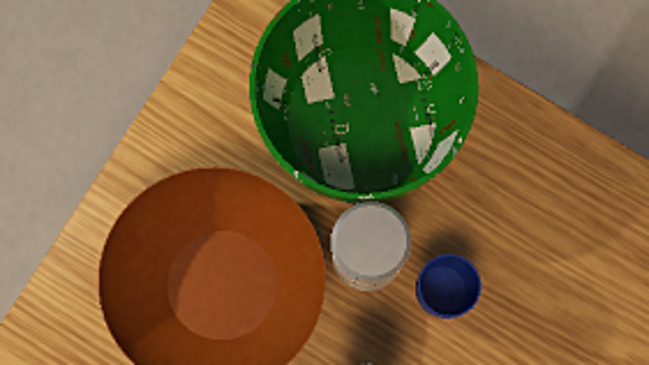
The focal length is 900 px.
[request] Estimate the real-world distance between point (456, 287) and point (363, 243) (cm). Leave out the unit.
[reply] 15.2
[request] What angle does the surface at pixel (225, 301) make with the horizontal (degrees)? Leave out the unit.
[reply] 0
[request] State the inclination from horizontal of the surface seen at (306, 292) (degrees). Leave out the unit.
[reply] 54
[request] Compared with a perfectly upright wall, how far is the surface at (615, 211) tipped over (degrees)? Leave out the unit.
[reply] 90
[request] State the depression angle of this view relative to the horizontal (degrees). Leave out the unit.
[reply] 79
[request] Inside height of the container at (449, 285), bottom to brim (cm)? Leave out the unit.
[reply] 6.1
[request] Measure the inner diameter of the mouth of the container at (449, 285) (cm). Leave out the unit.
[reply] 5.2
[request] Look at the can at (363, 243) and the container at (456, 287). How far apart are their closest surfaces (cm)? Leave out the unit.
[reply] 1.7
